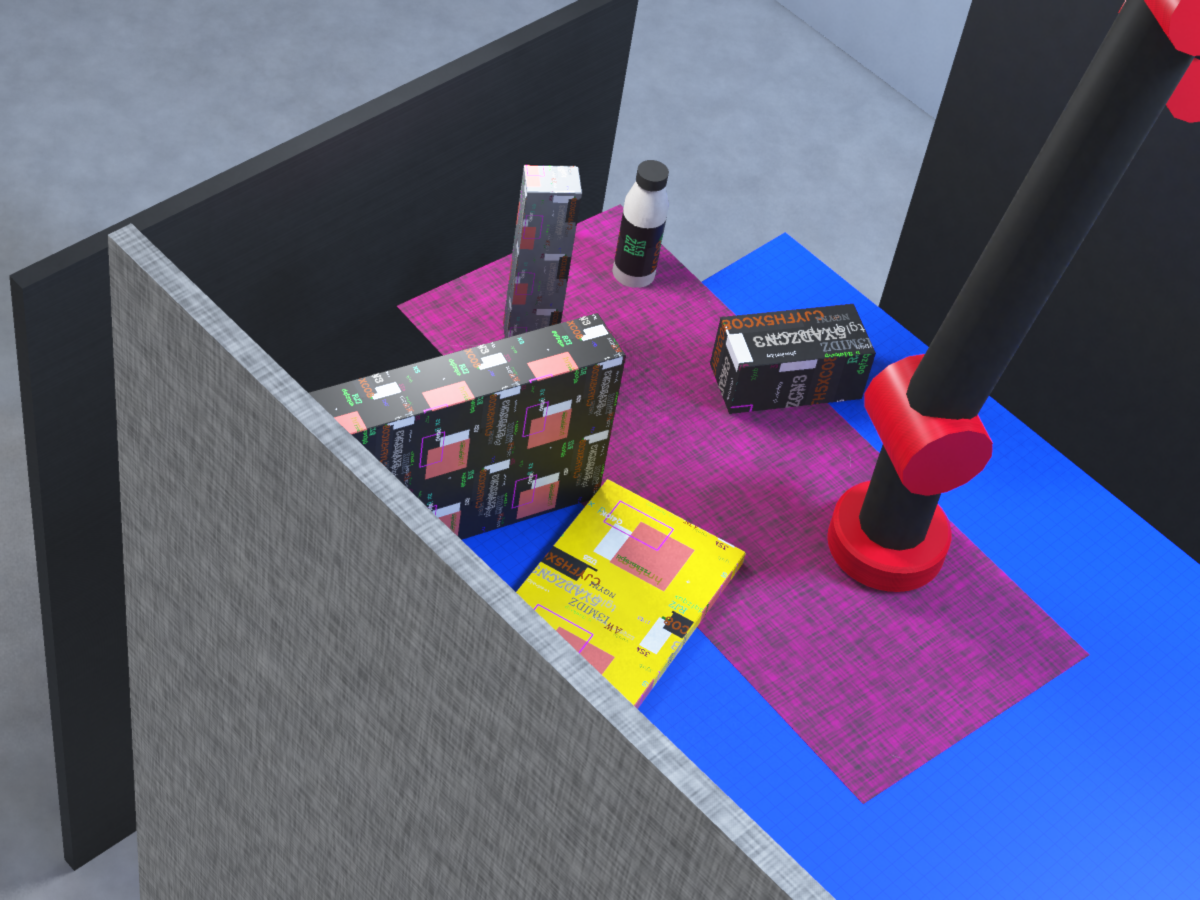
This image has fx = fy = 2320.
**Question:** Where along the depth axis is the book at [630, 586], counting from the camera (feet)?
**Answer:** approx. 6.6 ft

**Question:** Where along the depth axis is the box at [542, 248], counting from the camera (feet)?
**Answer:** approx. 6.9 ft

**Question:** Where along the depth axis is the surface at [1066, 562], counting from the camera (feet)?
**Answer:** approx. 7.0 ft

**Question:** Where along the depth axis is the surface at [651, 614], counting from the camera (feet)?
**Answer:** approx. 6.6 ft

